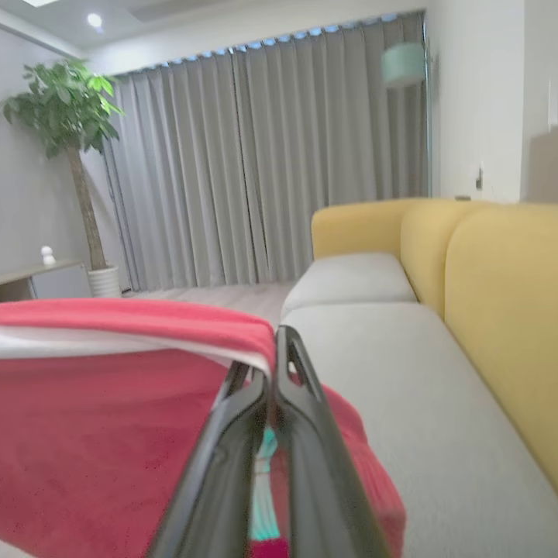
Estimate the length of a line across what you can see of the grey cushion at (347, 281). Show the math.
Real size ≈ 53.7 cm
Opposite edges: (293, 288), (405, 275)
Apparent size = √((405 - 293)² + (288 - 275)²) = 113 px
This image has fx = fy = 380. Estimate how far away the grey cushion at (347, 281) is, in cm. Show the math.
Distance = focal length · real size / apparent size = 380 · 53.7 / 113 = 180.6 cm
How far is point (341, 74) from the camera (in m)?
3.07
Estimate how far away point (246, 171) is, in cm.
344.9
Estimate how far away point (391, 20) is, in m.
2.89
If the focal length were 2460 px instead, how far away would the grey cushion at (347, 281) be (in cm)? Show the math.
Distance = focal length · real size / apparent size = 2460 · 53.7 / 113 = 1169.0 cm
